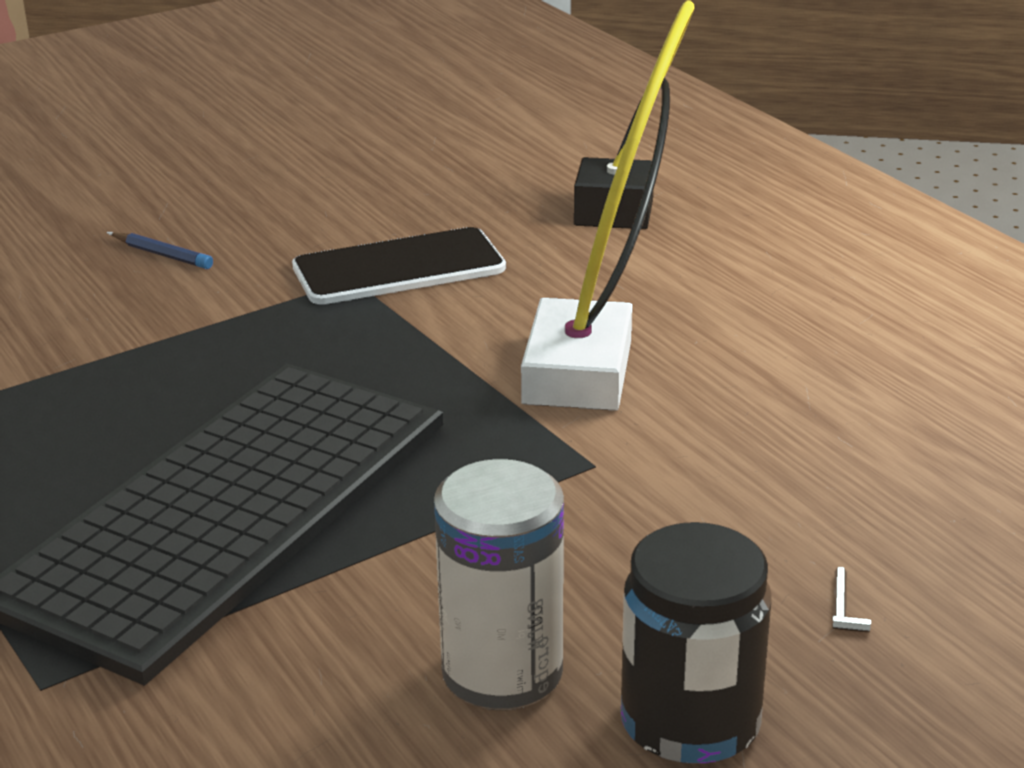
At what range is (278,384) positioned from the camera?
3.807 feet

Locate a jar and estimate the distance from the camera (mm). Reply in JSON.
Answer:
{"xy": [695, 642], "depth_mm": 821}

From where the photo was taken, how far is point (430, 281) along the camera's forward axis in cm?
131.2

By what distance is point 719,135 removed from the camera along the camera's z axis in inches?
61.55

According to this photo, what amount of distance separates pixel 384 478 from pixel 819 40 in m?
2.89

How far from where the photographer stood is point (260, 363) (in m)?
1.22

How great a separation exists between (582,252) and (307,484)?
395 millimetres

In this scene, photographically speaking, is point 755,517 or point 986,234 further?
point 986,234

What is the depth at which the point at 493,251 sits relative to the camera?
1.35 m

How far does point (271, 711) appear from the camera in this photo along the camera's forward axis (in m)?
0.91

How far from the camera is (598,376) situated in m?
1.15

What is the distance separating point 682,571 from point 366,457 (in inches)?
12.19

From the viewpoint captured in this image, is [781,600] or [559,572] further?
[781,600]

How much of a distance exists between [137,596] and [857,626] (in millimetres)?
407

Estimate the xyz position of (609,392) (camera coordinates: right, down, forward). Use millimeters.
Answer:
(66, 6, 1151)

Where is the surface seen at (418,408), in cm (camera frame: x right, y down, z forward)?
(-6.2, 1.6, 113.2)

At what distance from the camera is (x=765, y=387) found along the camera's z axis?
1184 millimetres

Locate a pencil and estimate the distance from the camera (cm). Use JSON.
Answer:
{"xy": [165, 249], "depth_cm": 136.0}

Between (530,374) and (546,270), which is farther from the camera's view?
(546,270)
